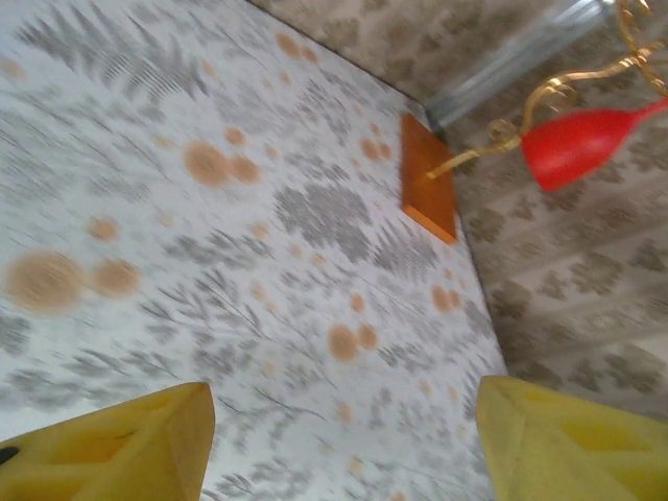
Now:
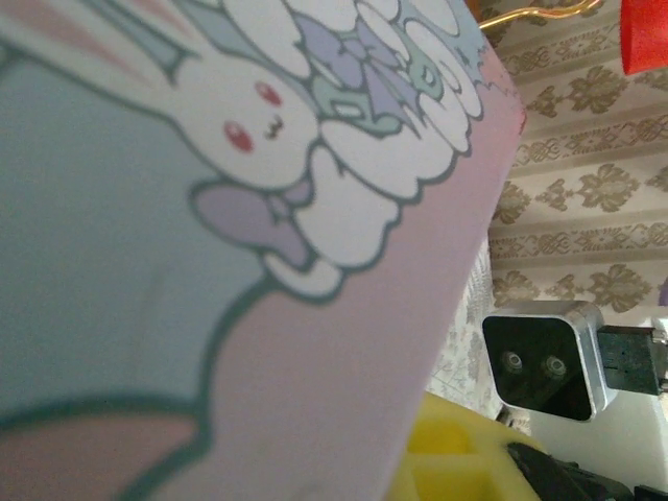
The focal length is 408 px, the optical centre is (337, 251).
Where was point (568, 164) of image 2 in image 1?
[555, 257]
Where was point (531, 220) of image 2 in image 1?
[537, 312]
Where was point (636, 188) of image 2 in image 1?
[620, 270]
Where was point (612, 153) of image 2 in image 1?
[590, 242]
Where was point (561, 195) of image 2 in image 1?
[556, 286]
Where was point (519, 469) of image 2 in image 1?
on the gripper
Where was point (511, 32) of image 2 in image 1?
[482, 160]
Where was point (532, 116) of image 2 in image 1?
[515, 221]
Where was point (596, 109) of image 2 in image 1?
[565, 207]
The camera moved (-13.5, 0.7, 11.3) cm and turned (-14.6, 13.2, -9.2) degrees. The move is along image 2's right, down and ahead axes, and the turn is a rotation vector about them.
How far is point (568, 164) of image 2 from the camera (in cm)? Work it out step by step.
In image 1: (555, 257)
Lens distortion: small
Without the rotation = (555, 257) rotated by (14.6, -13.2, 9.2) degrees = (453, 181)
Shift in x = 453 - 568 = -115 px
Pixels from centre = 453 - 337 = 116 px
Depth = (focal length * move right - pixels from centre * move ahead) / shift = (408 * (-13.5) - 116 * 11.3) / (-115) = (-5508 - 1310.8) / (-115) = -6818.8 / (-115) = 59.3 cm
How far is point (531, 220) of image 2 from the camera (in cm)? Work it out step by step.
In image 1: (537, 312)
Lens distortion: small
Without the rotation = (537, 312) rotated by (14.6, -13.2, 9.2) degrees = (426, 228)
Shift in x = 426 - 531 = -105 px
Pixels from centre = 426 - 337 = 89 px
Depth = (focal length * move right - pixels from centre * move ahead) / shift = (408 * (-13.5) - 89 * 11.3) / (-105) = (-5508 - 1005.7) / (-105) = -6513.7 / (-105) = 62.0 cm
